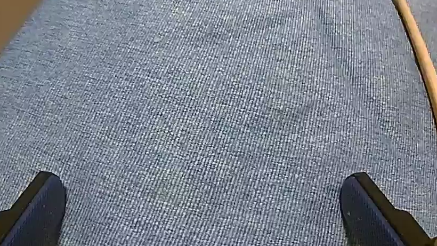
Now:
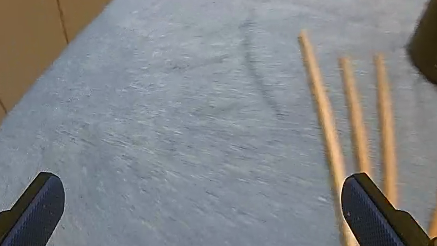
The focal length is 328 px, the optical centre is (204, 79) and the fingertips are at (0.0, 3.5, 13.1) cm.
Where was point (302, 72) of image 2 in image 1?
[402, 43]
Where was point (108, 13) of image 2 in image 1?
out of view
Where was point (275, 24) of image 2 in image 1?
out of view
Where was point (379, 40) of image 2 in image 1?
out of view
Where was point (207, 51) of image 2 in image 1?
[258, 5]
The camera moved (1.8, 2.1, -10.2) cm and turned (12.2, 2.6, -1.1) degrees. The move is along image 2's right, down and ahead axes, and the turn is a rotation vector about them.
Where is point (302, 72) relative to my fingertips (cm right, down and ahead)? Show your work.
In image 1: (402, 43)
Lens distortion: too large to triangulate
Estimated depth ≈ 25.8 cm
Right of the camera ≈ 8.0 cm
Down from the camera ≈ -0.6 cm
From the fingertips = (right, down, depth) - fingertips = (8.0, -0.6, 25.8) - (0.0, 3.5, 13.1) = (8.0, -4.1, 12.7) cm
Between the fingers? no
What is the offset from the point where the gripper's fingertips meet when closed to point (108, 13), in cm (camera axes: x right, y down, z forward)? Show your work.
In image 1: out of view, so can't triangulate
Estimated depth ≈ 30.7 cm
Right of the camera ≈ -9.4 cm
Down from the camera ≈ -6.5 cm
From the fingertips = (right, down, depth) - fingertips = (-9.4, -6.5, 30.7) - (0.0, 3.5, 13.1) = (-9.4, -10.0, 17.6) cm
Between the fingers? no
